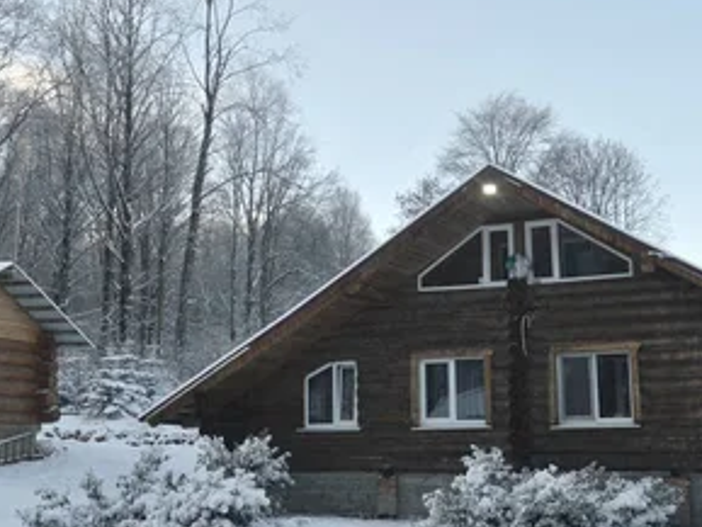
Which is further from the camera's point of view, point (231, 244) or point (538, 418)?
point (231, 244)

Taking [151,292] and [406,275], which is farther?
[151,292]

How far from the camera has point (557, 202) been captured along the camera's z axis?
69.8 feet

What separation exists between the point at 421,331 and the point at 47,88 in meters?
29.0

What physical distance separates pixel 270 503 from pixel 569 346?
6.97 m

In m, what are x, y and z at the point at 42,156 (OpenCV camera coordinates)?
(-14.57, -5.04, 50.09)

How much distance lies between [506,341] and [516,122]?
105 feet

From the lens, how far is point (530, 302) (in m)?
22.1

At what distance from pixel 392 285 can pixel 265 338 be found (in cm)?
306

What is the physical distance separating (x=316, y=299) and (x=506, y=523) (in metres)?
5.95

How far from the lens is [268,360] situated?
23298mm

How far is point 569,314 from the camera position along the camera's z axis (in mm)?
21848

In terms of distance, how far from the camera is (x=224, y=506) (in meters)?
17.8

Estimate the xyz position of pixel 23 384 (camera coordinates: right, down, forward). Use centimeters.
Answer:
(-943, 349, 3078)

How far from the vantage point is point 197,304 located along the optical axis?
5591 cm

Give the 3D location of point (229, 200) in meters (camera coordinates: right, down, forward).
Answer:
(-6.15, -3.20, 54.15)

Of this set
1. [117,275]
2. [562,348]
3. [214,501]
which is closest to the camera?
[214,501]

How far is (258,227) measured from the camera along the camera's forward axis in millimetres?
57391

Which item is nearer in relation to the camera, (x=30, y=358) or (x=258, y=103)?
(x=30, y=358)

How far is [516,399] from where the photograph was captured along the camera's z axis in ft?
71.9

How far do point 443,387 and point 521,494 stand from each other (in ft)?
14.6

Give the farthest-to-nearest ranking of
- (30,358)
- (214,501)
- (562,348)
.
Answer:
1. (30,358)
2. (562,348)
3. (214,501)

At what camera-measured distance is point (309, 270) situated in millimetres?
56418
